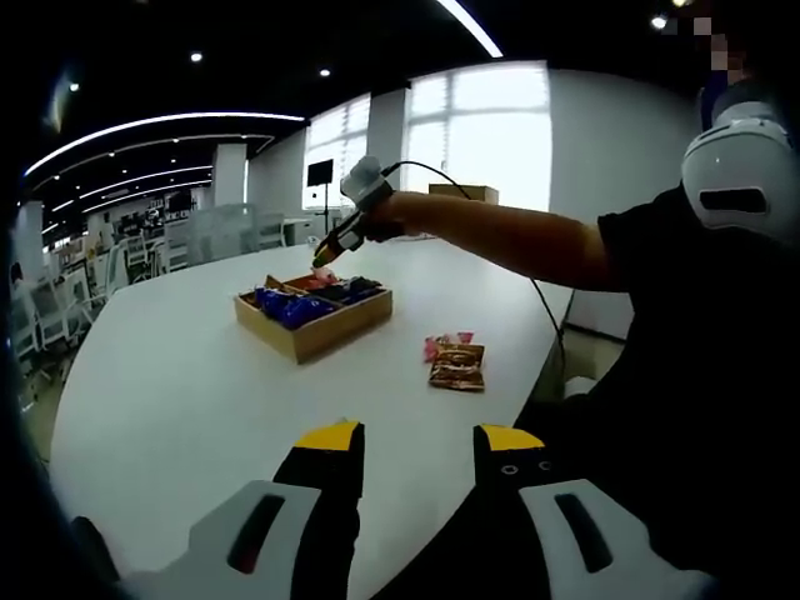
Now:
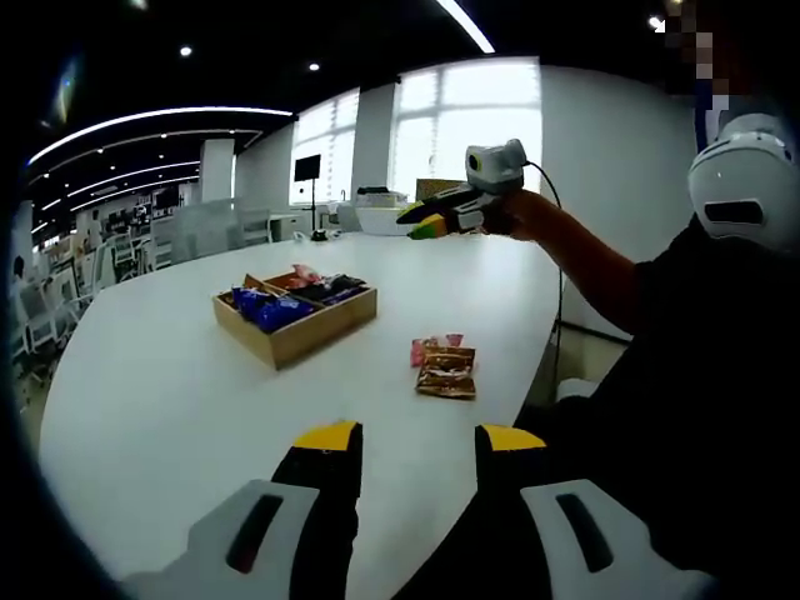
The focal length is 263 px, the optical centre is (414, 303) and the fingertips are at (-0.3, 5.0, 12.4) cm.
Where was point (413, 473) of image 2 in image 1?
[418, 467]
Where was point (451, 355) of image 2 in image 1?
[462, 351]
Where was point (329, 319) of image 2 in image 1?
[348, 317]
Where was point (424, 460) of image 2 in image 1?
[429, 454]
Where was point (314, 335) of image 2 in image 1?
[334, 332]
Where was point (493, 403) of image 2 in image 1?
[499, 396]
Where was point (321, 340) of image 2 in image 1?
[341, 336]
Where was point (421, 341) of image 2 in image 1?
[434, 339]
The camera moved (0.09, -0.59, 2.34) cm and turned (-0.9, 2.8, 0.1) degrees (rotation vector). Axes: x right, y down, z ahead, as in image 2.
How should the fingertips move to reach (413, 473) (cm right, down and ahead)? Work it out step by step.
Match in image 1: (418, 467)
Lens distortion: too large to triangulate
Estimated depth ~ 16.9 cm
Right of the camera ~ -0.1 cm
Down from the camera ~ 12.8 cm
From the fingertips = (right, down, depth) - fingertips = (-0.1, 12.8, 16.9) - (-0.3, 5.0, 12.4) = (0.2, 7.8, 4.5) cm
Between the fingers? no
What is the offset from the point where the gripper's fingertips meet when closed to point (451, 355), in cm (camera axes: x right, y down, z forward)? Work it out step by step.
Match in image 1: (462, 351)
Lens distortion: small
Without the rotation = (462, 351) rotated by (0.9, -2.8, -0.1) degrees = (449, 346)
Shift in y = 346 - 355 = -9 px, too small to triangulate
Estimated depth ~ 29.7 cm
Right of the camera ~ 4.3 cm
Down from the camera ~ 6.0 cm
From the fingertips = (right, down, depth) - fingertips = (4.3, 6.0, 29.7) - (-0.3, 5.0, 12.4) = (4.6, 1.0, 17.3) cm
Between the fingers? no
